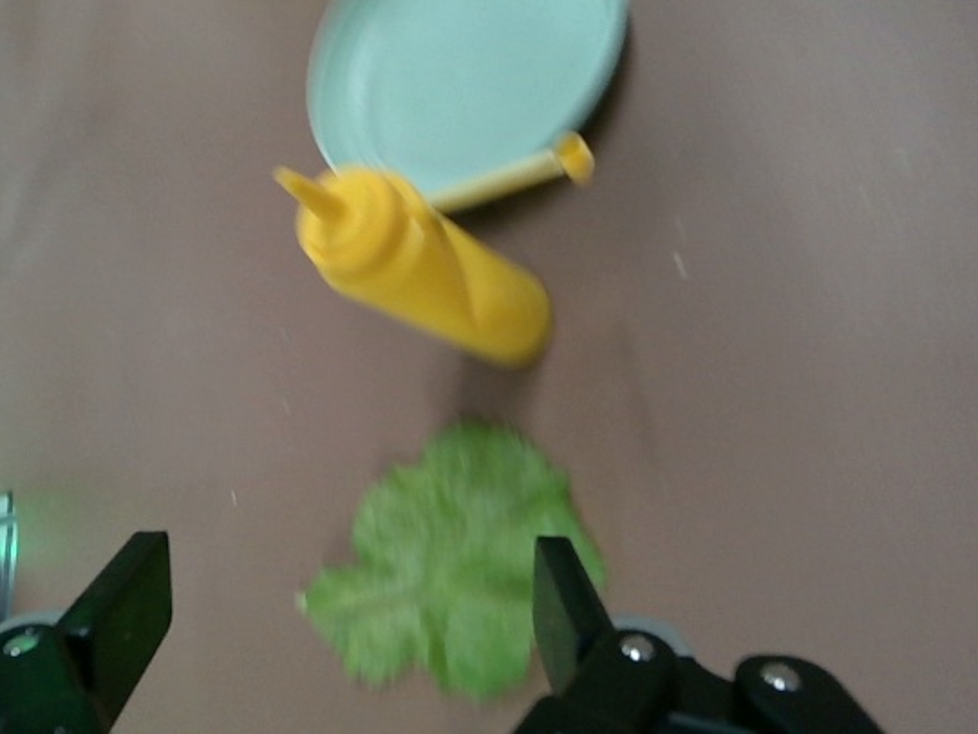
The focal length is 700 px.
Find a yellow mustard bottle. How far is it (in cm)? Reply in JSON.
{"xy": [373, 237], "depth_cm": 24.0}
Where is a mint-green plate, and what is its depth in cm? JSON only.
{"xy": [469, 38], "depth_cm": 41.4}
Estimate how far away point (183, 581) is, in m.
0.443
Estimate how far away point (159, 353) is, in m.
0.508
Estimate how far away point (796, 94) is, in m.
0.311
